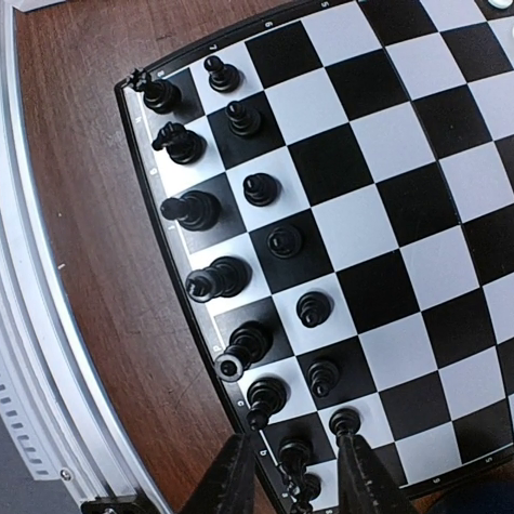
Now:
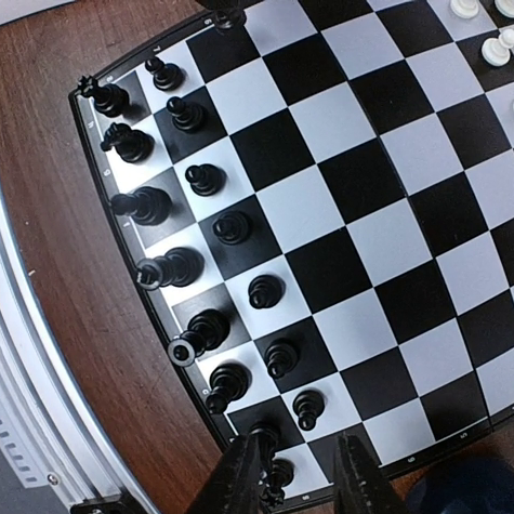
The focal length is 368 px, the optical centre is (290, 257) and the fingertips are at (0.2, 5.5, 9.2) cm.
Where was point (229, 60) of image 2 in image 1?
[291, 67]
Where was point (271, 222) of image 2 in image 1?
[324, 239]
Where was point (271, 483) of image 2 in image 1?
[299, 497]
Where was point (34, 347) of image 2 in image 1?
[58, 342]
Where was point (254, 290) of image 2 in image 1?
[306, 308]
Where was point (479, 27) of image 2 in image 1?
out of view
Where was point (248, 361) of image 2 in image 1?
[288, 376]
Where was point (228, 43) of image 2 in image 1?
[289, 49]
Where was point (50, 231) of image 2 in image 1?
[84, 224]
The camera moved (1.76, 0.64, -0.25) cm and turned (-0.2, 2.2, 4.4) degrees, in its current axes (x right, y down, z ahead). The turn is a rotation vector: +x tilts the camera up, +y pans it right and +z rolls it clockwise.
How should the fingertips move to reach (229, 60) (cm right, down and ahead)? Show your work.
In image 1: (291, 67)
Lens distortion: too large to triangulate
Depth by eye ≈ 16.6 cm
Right of the camera ≈ -3.0 cm
Down from the camera ≈ -10.0 cm
Offset = (right, down, depth) - fingertips = (-3.0, -10.0, 16.6) - (0.2, 5.5, 9.2) = (-3.2, -15.5, 7.4) cm
Between the fingers? no
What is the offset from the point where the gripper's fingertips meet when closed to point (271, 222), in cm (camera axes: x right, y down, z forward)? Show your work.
In image 1: (324, 239)
Lens distortion: small
Corrected for the turn = (324, 239) rotated by (0.2, -2.2, -4.4) degrees = (308, 236)
Shift in x = 308 - 271 = 37 px
Pixels from centre = 308 - 290 = 18 px
Depth = (focal length × move right - pixels from centre × move ahead) / shift = (368 × 1.76 - 18 × (-0.25)) / 37 = (647.68 - (-4.5)) / 37 = 652.18 / 37 = 17.6 cm
Right of the camera = (x - centre x) × depth / focal length = (271 - 290) × 17.6 / 368 = -0.9 cm
Down from the camera = (y - centre y) × depth / focal length = (222 - 257) × 17.6 / 368 = -1.7 cm
Offset = (right, down, depth) - fingertips = (-0.9, -1.7, 17.6) - (0.2, 5.5, 9.2) = (-1.1, -7.2, 8.4) cm
Between the fingers? no
